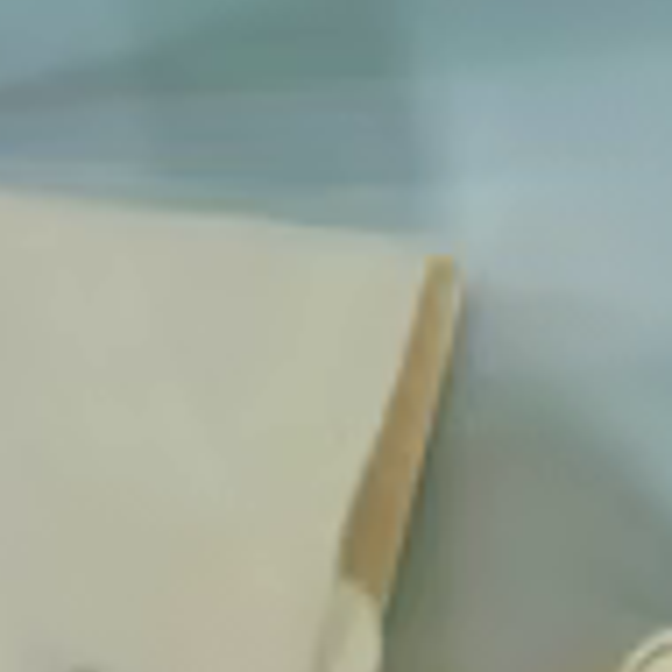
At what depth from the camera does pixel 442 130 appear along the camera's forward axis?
22.1cm

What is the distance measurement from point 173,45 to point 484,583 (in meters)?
0.089

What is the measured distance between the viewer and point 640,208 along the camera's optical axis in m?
0.214

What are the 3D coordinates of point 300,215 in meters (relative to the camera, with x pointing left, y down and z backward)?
(0.005, -0.017, -0.229)

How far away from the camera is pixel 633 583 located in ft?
0.746

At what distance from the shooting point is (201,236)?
234 millimetres

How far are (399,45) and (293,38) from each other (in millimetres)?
15

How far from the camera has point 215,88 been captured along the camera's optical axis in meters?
0.230

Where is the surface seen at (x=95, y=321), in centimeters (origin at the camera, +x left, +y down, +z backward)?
(3.5, -0.2, -23.8)

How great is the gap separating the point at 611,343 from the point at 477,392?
0.80 inches

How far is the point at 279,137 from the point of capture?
0.748 feet

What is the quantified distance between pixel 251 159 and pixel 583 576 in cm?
7.5

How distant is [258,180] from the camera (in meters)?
0.230

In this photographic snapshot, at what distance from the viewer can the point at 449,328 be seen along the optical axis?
0.742 ft

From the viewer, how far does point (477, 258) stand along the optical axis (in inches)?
8.78

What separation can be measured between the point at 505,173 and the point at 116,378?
0.064 m

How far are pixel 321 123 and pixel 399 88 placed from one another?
0.040ft

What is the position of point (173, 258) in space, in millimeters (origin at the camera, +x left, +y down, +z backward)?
(24, -11, -235)
